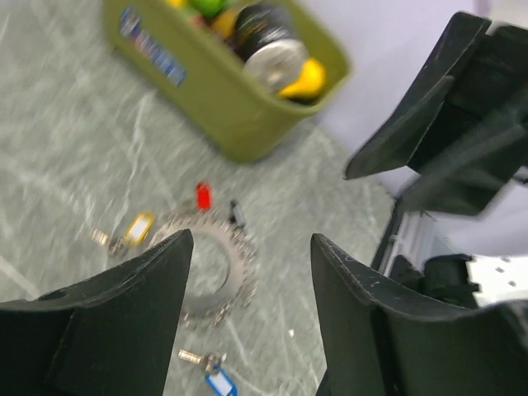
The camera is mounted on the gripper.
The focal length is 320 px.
If the yellow-tagged key near (136, 233) swapped spots with whatever lies at the centre of the frame, would the centre item head right or left?
left
If this photo were mirrored left to right, would the yellow-tagged key near (136, 233) end up on the left half?
no
